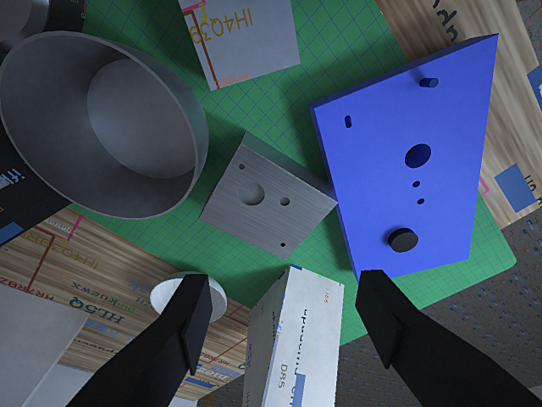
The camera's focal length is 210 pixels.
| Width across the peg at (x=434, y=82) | 5 millimetres |
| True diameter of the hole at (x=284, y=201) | 8 millimetres |
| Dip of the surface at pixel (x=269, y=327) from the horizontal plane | 90 deg |
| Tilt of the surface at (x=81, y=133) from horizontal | 78 deg |
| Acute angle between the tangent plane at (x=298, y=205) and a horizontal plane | 0 deg |
